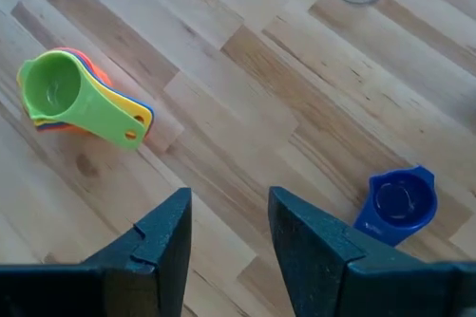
Is the gripper currently to the right of the dark blue cup at column 399, row 201, so that it must move left? Answer yes or no. No
Please report the up or down distance, in the wrist camera image, between the gripper's pointing line and the dark blue cup at column 399, row 201. A correction of 9.0 cm down.
Tell me the distance from the viewpoint to the dark blue cup at column 399, row 201. Estimated at 28.2 cm.
